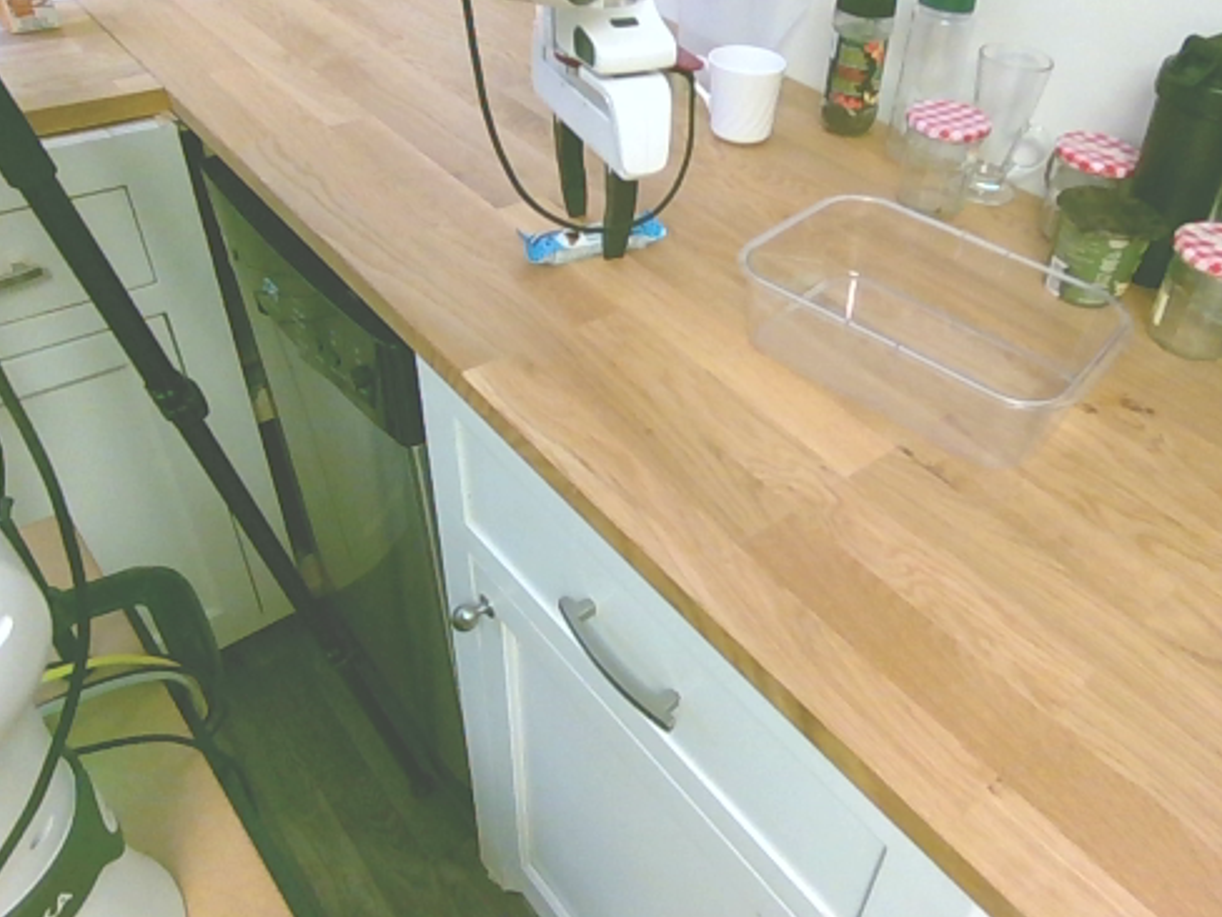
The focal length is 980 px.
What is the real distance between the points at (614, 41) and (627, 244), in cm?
18.7
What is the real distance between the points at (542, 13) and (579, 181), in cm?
17.7
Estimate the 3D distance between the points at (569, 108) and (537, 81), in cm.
7.5
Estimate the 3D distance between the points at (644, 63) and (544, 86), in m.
0.170
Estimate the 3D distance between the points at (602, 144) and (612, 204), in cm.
5.4
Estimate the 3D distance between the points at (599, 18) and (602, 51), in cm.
3.7
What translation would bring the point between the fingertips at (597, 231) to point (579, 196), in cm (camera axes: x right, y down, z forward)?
-1.9, -3.5, 1.8
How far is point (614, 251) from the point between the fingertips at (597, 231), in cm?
4.9
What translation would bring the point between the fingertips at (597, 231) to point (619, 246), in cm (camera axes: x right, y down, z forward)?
2.5, 1.9, -3.9
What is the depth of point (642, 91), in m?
0.719
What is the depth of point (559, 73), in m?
0.809
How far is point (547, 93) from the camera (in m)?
0.846
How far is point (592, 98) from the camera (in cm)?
76.7
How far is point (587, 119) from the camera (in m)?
0.780
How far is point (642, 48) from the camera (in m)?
0.708
